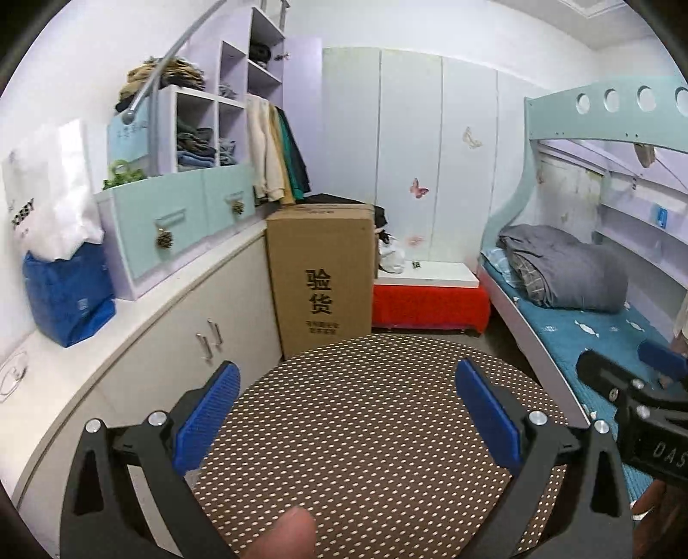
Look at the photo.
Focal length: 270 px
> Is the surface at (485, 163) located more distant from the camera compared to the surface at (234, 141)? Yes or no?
Yes.
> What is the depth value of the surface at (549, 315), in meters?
Around 1.03 metres.
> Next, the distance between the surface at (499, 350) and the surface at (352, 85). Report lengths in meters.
Around 1.91 metres.
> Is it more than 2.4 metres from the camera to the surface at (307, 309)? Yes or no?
No.
